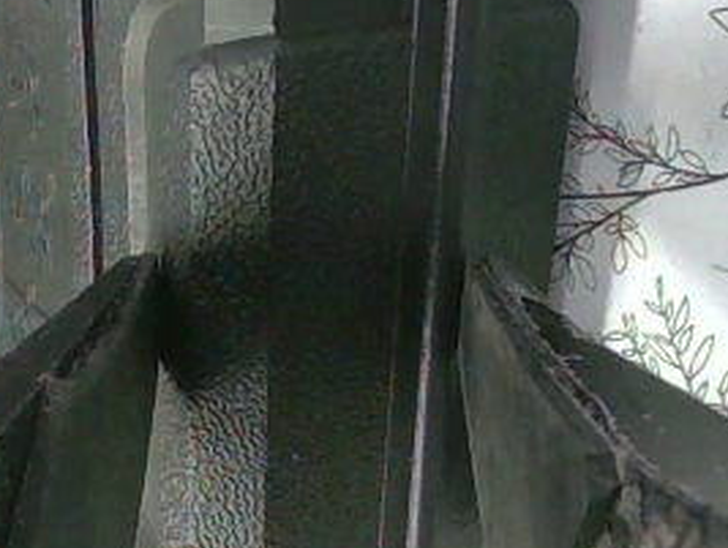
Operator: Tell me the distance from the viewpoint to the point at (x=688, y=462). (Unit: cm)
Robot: 7.9 cm.
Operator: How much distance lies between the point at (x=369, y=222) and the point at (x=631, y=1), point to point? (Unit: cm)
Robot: 5.5 cm.
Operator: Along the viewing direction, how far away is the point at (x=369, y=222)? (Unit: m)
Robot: 0.131 m.
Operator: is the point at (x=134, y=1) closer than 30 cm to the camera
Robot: Yes.
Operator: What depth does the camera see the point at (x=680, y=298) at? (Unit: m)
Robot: 0.159 m.
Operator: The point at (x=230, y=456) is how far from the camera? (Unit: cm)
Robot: 13.9 cm.
